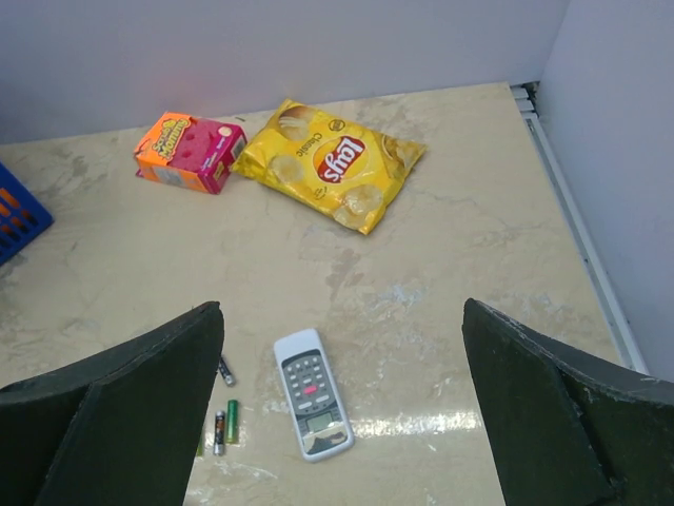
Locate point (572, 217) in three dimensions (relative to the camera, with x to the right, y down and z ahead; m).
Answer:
(0.293, -0.054, 0.532)

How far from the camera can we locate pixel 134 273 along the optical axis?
54.8 centimetres

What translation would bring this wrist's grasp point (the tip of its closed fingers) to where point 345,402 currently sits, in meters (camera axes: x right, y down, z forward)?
(0.002, 0.134, 0.291)

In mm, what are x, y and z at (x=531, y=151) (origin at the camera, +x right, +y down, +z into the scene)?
(265, -154, 586)

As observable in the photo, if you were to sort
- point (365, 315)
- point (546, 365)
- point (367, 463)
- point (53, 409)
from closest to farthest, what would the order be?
point (53, 409) → point (546, 365) → point (367, 463) → point (365, 315)

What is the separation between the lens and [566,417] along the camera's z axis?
7.9 cm

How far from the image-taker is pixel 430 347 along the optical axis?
46.1 centimetres

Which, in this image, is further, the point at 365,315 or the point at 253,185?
the point at 253,185

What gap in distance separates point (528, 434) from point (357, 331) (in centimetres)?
38.6

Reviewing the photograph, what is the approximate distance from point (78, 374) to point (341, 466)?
38.0 cm

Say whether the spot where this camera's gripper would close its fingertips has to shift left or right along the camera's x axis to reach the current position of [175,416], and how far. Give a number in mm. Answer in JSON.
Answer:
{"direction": "left", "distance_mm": 43}

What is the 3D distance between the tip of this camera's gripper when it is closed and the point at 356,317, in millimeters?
341

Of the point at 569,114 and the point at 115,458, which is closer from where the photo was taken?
the point at 115,458

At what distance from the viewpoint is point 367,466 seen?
408 millimetres

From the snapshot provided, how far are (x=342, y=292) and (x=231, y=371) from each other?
157 millimetres

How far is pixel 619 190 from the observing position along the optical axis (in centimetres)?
47.5

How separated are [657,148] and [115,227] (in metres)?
0.671

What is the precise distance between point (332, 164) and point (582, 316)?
0.367 m

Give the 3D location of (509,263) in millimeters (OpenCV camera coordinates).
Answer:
(199, 4, 503)

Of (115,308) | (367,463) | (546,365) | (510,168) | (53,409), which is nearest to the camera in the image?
(53,409)

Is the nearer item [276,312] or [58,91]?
[276,312]

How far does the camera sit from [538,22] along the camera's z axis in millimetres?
585

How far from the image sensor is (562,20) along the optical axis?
1.905 ft

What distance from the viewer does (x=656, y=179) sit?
416 mm

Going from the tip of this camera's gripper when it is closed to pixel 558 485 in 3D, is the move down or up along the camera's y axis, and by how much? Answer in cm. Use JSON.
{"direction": "down", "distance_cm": 2.7}

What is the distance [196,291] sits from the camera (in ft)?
1.724

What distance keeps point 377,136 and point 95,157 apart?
459mm
